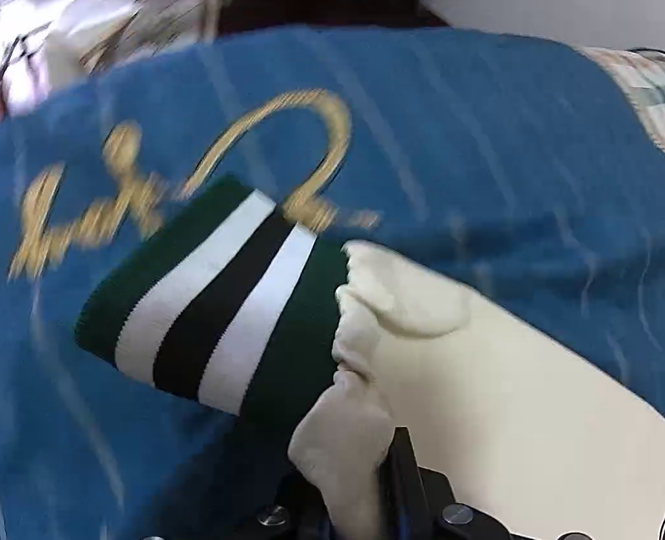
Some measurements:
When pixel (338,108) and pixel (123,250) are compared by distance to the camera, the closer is pixel (123,250).
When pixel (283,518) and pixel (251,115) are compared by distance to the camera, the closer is pixel (283,518).
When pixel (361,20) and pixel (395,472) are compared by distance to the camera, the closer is pixel (395,472).
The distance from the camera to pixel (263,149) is one hundred forty-five millimetres.
